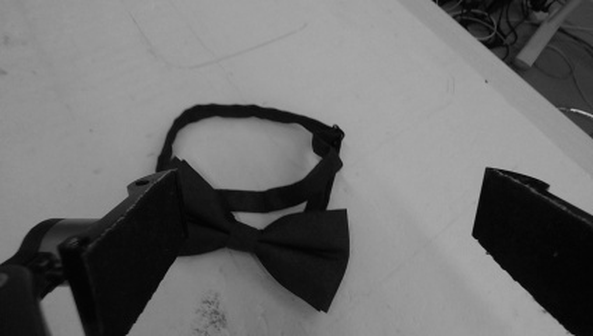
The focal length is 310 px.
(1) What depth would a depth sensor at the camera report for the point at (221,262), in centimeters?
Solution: 17.6
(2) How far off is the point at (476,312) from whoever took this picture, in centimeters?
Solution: 18.1
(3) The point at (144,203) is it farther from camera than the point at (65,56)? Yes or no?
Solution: No
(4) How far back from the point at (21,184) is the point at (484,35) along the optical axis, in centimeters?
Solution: 116.6
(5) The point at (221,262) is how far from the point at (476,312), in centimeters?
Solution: 15.4
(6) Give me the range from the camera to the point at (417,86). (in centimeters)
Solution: 26.0
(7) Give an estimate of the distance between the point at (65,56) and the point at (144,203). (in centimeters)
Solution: 22.9
